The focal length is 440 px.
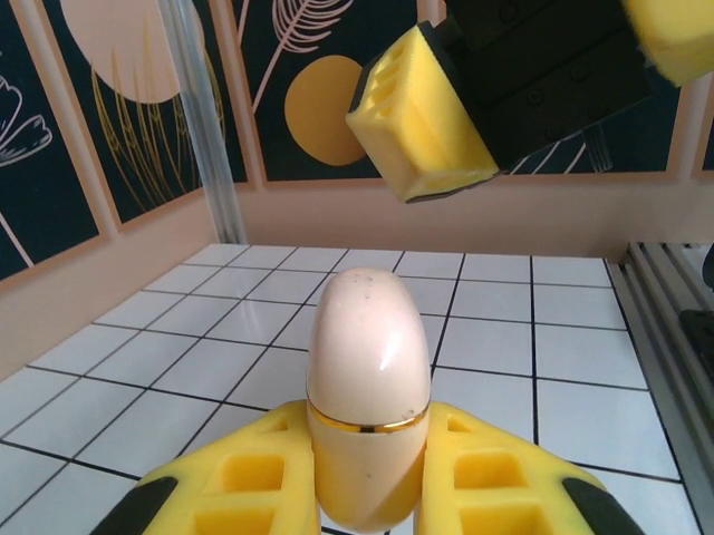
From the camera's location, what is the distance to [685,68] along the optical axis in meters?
0.10

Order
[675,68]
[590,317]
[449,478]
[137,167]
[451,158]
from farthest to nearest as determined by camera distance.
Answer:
[137,167]
[590,317]
[451,158]
[675,68]
[449,478]

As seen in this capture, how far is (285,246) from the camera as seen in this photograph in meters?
0.82

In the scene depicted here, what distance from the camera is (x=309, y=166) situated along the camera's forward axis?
0.81m

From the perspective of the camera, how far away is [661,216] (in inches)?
25.81

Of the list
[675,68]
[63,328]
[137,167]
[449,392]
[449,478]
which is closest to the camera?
[449,478]

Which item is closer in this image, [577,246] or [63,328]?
[63,328]

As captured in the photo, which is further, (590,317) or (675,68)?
(590,317)

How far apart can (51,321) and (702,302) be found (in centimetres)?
82.3

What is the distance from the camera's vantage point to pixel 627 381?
41.6 cm

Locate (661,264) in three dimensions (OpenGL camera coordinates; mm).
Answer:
(430, 7, -613)

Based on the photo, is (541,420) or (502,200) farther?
(502,200)

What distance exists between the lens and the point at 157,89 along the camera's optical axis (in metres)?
0.74

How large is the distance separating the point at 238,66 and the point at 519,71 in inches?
28.63

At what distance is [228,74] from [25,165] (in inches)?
14.72

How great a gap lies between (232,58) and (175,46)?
0.10 metres

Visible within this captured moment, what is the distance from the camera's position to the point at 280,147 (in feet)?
2.68

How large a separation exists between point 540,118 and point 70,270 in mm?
645

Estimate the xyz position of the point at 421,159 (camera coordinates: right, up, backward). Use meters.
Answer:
(0.017, 0.028, -0.113)

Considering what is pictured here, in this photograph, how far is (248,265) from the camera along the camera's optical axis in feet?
2.52

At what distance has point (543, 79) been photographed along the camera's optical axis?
157mm

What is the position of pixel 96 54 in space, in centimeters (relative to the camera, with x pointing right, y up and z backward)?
(-37.3, 31.2, -63.0)

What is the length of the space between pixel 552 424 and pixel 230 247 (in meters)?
0.65
